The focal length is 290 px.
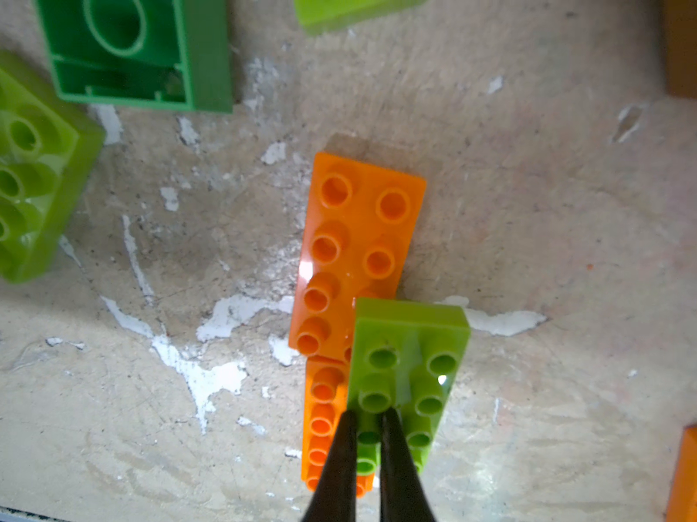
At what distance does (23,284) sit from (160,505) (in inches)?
5.04

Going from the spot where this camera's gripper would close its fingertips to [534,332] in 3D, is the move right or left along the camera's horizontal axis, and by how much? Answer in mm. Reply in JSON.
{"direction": "right", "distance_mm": 61}

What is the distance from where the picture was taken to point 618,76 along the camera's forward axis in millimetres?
73

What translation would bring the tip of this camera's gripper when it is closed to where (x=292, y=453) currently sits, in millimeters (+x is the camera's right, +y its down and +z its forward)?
(-32, 34, 45)

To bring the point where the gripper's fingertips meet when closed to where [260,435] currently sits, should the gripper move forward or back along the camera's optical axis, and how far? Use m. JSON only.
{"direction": "forward", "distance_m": 0.043}

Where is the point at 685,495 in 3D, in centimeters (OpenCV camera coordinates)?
(14.1, 9.2, 11.5)

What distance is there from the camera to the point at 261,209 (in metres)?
0.10

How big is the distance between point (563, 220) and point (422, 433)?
77 mm

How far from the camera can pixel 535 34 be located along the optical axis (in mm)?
72

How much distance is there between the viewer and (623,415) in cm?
11.1

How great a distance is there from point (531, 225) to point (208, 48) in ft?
0.33

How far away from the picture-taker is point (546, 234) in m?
0.09

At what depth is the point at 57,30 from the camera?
67 millimetres

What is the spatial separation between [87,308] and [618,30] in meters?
0.19

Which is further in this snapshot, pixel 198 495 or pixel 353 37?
pixel 198 495

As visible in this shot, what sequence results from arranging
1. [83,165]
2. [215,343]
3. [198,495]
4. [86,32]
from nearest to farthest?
[86,32] → [83,165] → [215,343] → [198,495]

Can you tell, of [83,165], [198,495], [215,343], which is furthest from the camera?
[198,495]

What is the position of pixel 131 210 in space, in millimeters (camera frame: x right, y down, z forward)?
(-74, -16, 104)

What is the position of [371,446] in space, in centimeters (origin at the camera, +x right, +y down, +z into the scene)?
(0.8, 5.5, 9.3)

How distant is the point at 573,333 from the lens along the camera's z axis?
0.10m

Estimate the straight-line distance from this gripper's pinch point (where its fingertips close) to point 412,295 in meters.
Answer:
0.04

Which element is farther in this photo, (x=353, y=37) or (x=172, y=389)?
(x=172, y=389)

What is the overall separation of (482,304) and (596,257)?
1.47 inches

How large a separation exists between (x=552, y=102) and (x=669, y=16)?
26 millimetres

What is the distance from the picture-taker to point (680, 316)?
94 mm

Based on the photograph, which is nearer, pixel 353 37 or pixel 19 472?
pixel 353 37

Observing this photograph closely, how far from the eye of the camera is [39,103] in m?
0.09
